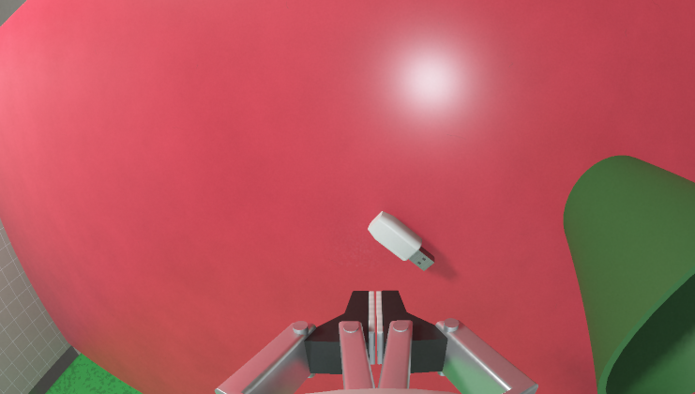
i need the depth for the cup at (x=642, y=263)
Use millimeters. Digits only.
65
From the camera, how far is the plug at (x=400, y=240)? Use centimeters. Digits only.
16.0
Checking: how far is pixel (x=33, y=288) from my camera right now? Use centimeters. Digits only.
46.7
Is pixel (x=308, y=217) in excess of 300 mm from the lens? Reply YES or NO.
NO
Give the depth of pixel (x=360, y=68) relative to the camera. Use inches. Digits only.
5.5
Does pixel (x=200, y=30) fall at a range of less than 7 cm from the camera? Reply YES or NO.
NO
